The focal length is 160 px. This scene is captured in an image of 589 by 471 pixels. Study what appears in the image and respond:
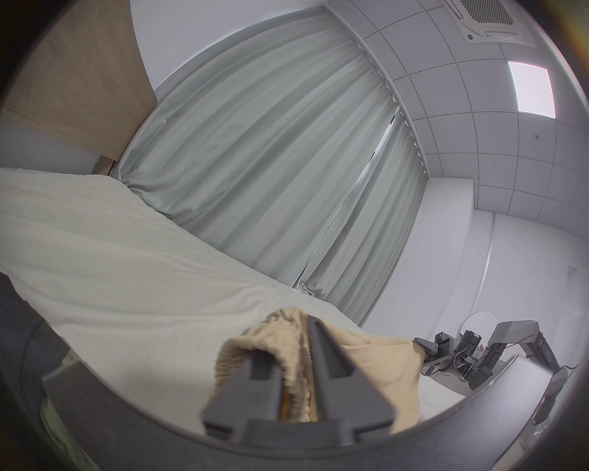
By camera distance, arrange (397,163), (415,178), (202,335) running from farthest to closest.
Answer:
(415,178)
(397,163)
(202,335)

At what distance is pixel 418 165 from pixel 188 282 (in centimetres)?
291.0

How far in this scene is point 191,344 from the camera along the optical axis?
0.200 metres

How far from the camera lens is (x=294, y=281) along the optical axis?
4.134 ft

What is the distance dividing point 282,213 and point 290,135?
0.539 metres

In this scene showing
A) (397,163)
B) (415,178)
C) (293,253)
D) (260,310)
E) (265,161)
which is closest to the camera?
(260,310)

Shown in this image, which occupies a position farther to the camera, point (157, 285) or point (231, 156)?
point (231, 156)

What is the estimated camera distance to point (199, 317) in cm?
27.6

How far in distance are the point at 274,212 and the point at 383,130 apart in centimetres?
151.8

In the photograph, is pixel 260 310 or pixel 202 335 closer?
pixel 202 335

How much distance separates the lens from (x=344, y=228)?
1382 mm

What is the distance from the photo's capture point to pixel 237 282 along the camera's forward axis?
0.612 metres

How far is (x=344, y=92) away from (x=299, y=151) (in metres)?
0.775

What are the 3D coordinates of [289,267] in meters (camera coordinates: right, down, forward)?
(-0.035, 0.242, 1.202)

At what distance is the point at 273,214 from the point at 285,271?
1.469 ft

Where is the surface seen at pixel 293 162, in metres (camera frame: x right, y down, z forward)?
(-0.008, -0.498, 1.018)

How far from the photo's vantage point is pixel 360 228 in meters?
1.429

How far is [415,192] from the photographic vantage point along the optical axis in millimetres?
1915

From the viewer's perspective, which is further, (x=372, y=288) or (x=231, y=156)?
(x=372, y=288)

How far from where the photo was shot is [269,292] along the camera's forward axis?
76.2 centimetres

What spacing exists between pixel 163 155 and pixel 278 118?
0.714m

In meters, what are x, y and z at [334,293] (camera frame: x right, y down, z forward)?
(0.418, 0.599, 1.560)

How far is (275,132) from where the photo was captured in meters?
0.915
